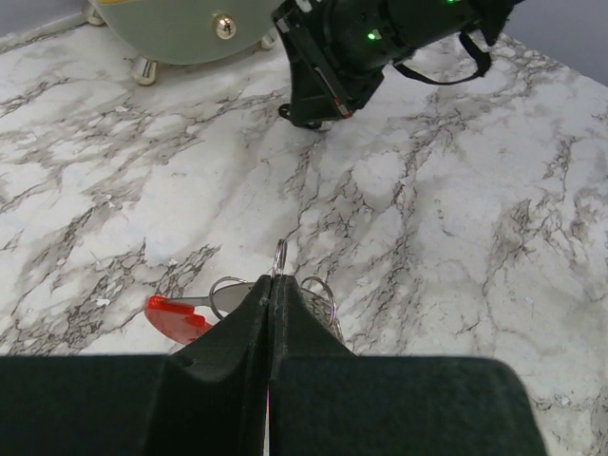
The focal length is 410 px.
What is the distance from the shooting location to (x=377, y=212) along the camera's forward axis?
1.216 ft

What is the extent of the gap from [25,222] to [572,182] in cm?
51.5

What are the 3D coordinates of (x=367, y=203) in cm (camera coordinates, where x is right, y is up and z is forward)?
(5.7, 2.2, 37.5)

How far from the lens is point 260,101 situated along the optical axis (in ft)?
1.426

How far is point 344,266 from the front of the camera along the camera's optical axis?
332mm

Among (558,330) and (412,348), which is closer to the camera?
(412,348)

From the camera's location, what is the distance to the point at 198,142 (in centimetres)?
38.6

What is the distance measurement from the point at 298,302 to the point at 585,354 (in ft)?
1.027

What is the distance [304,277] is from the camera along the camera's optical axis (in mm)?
320

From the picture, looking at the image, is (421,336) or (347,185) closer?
(421,336)

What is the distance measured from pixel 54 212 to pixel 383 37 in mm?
279

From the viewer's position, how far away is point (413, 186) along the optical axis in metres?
0.396

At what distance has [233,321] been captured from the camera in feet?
0.318

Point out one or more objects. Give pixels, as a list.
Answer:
- keys [177, 318]

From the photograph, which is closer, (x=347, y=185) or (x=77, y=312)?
(x=77, y=312)

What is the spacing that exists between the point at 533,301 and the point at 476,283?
4.9 centimetres

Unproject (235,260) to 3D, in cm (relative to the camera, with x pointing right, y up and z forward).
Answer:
(-5.4, -2.5, 31.9)

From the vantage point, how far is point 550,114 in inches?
19.91
